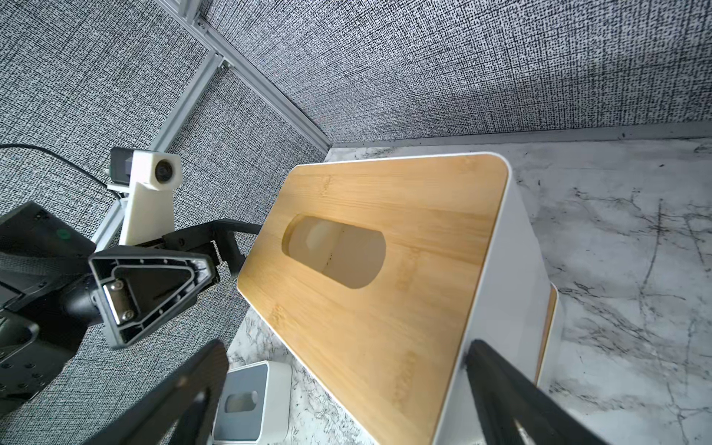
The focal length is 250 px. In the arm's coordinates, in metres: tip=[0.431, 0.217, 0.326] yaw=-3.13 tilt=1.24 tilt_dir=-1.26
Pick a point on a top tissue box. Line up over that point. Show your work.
Top tissue box: pixel (384, 308)
Where the gripper would land: (383, 367)
Offset right in the picture: about 0.004 m
Offset up in the picture: about 0.023 m
Picture right, in the arm's axes = (cos(yaw), sin(yaw)) = (cos(-3.13), sin(-3.13)) = (-1.000, -0.012)
Picture up, in the arm's axes = (-sin(yaw), cos(yaw)) = (0.012, -1.000)
Move = offset right * picture right + offset up * picture up = 0.004 * (-1.000, -0.012) + 0.023 * (0.012, -1.000) = (-0.004, -0.023) m
Target = tip + move = (0.431, 0.217) + (-0.004, -0.023) = (0.427, 0.194) m
Length of the move = sqrt((-0.004)^2 + (-0.023)^2) = 0.023 m
Lined up before the move (within 0.02 m)? 0.023 >= 0.02, so no
